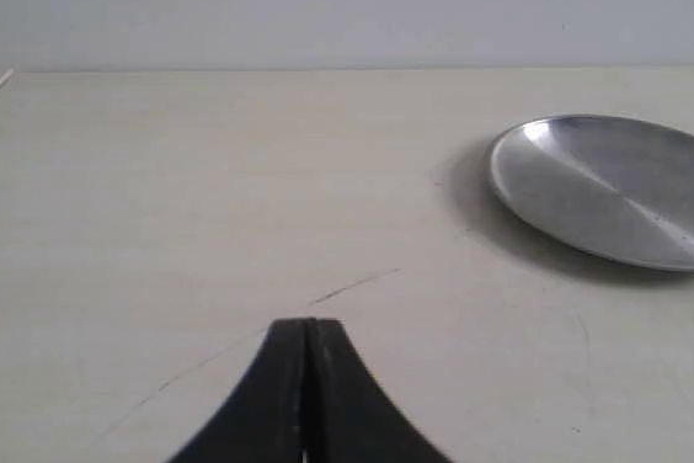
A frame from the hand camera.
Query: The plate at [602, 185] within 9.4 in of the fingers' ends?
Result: nope
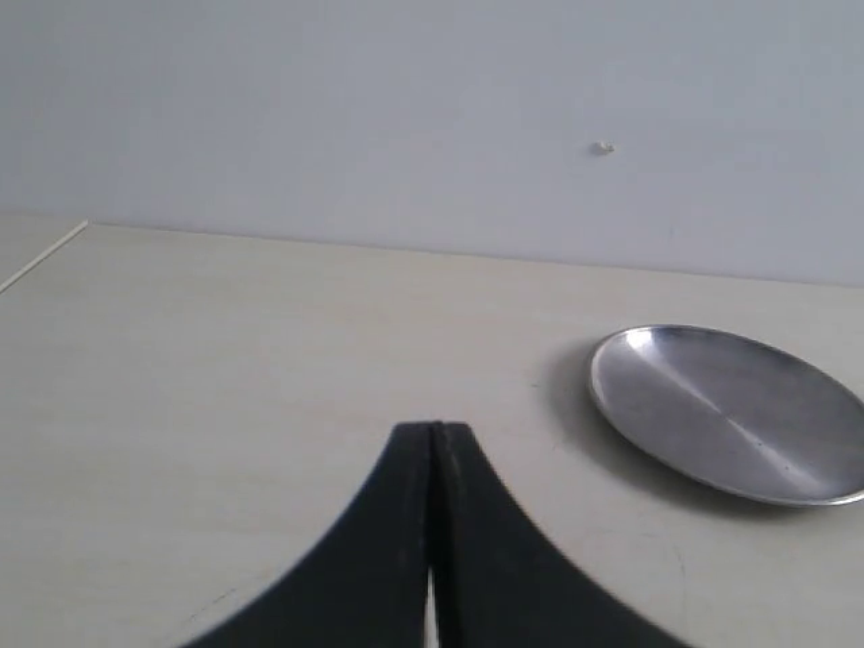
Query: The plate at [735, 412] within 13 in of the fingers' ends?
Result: nope
